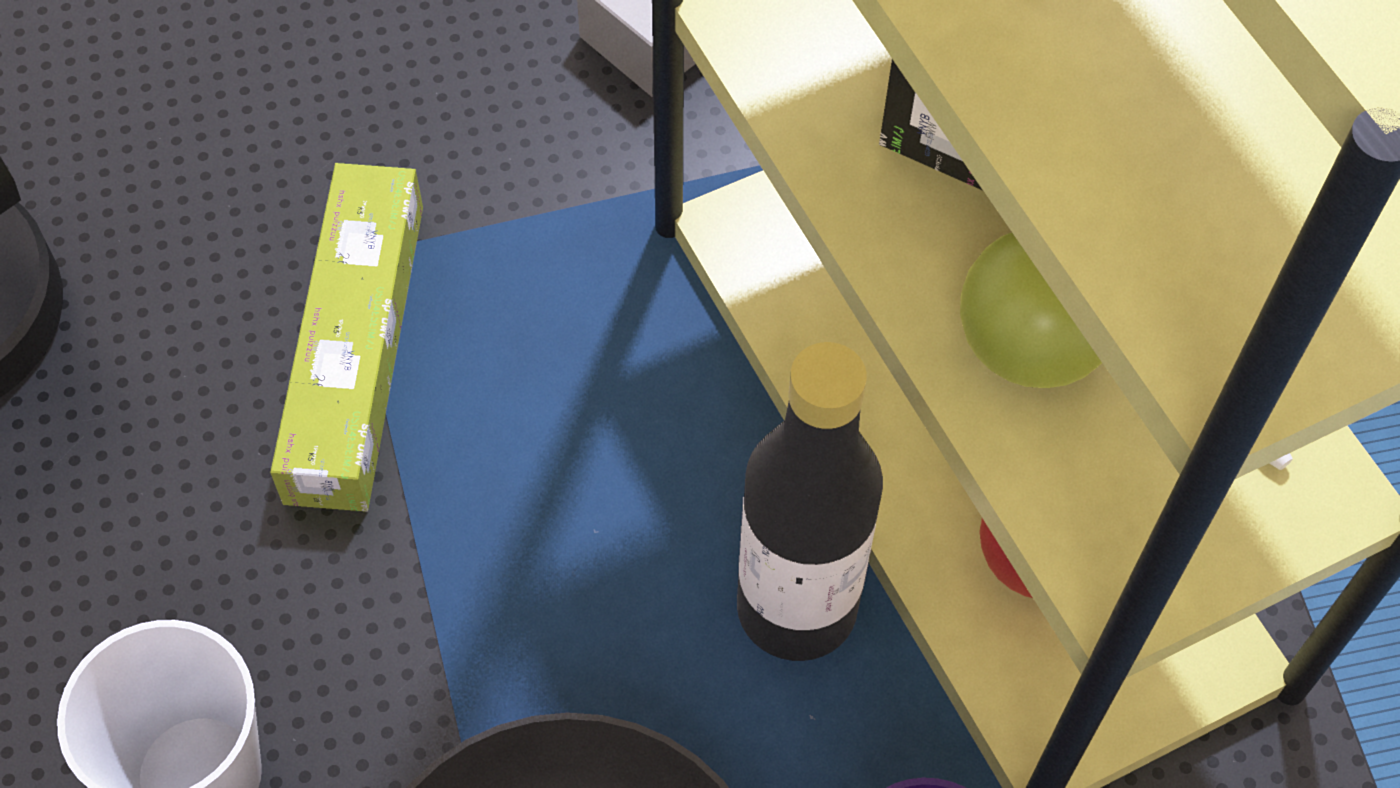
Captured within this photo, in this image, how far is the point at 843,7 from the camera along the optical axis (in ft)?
3.044

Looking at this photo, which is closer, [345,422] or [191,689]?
[191,689]

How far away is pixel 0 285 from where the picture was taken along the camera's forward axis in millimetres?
1035

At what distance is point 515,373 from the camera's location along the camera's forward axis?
3.452ft

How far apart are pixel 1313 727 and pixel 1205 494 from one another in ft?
1.317

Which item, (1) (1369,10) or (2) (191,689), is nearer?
(1) (1369,10)

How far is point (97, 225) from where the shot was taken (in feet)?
3.594

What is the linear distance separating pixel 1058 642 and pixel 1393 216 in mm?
355

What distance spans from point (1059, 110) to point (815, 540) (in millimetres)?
246

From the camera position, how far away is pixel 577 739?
90.3 centimetres

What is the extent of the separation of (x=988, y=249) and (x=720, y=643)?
271 millimetres

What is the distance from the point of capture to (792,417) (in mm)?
806

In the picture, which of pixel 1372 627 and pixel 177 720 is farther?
pixel 1372 627

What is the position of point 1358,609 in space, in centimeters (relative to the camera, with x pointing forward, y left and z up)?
(86.5, -28.5, -9.3)

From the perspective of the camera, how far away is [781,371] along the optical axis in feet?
3.397

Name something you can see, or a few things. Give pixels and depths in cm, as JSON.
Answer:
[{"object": "box", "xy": [348, 339], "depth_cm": 101.8}]

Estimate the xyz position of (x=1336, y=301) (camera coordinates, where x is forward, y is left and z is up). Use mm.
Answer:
(646, -206, 30)

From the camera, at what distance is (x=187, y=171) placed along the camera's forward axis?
1113 millimetres
